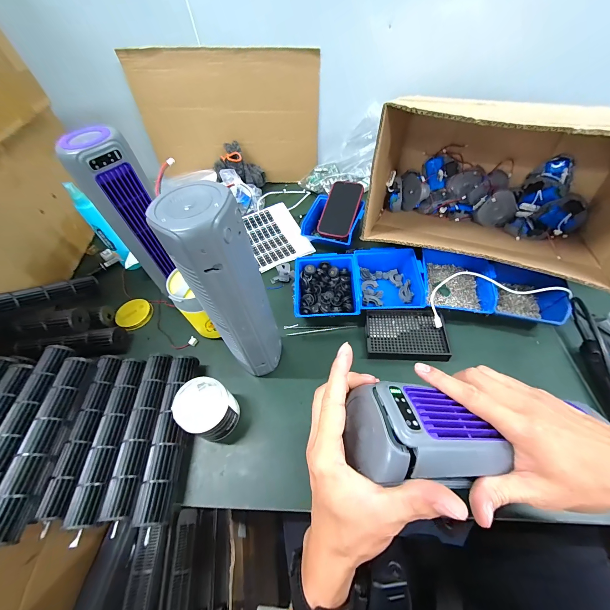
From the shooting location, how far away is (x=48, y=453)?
376 millimetres

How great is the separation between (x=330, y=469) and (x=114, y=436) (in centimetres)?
36.4

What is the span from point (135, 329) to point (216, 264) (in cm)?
39.2

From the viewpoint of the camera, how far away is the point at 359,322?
0.522m

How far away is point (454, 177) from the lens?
640mm

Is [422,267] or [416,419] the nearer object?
[416,419]

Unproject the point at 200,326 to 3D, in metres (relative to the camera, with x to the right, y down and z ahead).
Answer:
(-0.192, 0.039, 0.503)

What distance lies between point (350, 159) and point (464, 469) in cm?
78.7

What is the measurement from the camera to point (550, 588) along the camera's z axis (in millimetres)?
419

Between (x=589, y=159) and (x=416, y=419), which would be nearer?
(x=416, y=419)

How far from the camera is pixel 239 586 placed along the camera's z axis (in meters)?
0.502

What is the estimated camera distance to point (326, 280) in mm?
563

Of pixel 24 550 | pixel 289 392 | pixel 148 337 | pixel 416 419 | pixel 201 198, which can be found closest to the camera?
pixel 416 419

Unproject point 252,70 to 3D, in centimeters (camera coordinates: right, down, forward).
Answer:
(-12.1, -54.4, 63.8)

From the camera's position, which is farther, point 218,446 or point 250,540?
point 250,540

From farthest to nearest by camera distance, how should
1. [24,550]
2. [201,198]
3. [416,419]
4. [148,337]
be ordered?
[24,550]
[148,337]
[201,198]
[416,419]

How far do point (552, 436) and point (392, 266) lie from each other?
1.300 ft

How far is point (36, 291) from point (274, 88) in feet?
2.227

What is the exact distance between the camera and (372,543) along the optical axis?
0.204 meters

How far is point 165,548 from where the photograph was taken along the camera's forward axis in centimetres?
83.7

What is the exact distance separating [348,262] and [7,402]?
1.975 ft

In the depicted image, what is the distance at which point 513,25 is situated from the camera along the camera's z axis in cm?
100.7

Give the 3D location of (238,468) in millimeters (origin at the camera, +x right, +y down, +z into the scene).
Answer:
(-98, 239, 401)
